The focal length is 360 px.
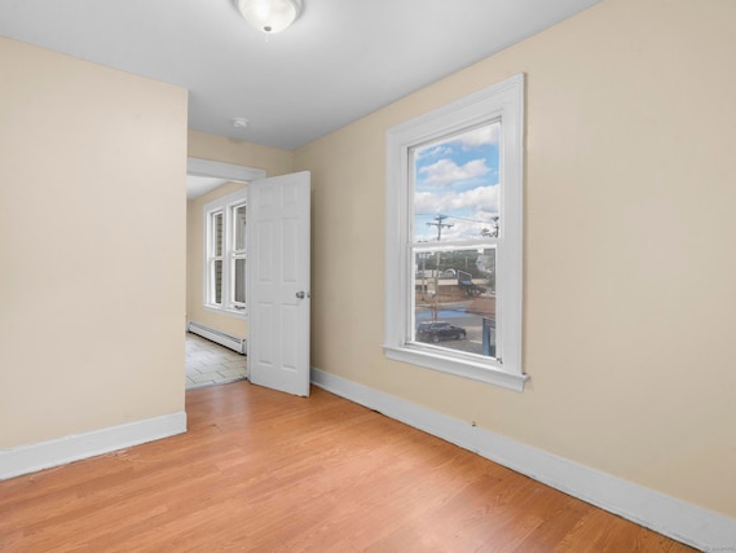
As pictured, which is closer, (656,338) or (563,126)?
(656,338)

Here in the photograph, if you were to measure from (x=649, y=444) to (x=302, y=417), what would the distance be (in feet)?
7.65

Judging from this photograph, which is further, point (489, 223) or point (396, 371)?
point (396, 371)

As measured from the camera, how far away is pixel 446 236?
2.84 metres

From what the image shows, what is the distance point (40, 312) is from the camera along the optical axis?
2266 millimetres

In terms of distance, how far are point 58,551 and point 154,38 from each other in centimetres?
272

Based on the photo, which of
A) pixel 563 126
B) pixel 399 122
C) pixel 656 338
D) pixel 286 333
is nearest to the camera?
pixel 656 338

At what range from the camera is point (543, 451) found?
2.18m

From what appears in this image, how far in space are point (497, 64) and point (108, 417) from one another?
11.6 ft

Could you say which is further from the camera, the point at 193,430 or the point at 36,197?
the point at 193,430

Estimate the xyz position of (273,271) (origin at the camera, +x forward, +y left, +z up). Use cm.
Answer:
(383, 100, 5)

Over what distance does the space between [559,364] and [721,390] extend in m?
0.67

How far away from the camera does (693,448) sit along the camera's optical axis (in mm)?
1699

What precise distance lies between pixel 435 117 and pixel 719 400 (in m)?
2.32

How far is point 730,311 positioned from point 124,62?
3.68 m

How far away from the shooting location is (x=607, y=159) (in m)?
1.96

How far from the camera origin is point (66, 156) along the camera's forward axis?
2.35 metres

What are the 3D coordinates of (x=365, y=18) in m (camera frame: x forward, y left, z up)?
(2.03, 0.02, 1.43)

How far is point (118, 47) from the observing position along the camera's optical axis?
7.42ft

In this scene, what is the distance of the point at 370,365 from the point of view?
11.0 feet

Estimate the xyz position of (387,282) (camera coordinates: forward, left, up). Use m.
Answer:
(3.17, -0.17, -0.06)

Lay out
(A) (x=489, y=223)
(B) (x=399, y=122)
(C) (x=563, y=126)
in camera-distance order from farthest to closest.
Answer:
(B) (x=399, y=122), (A) (x=489, y=223), (C) (x=563, y=126)

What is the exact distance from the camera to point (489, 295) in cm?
257
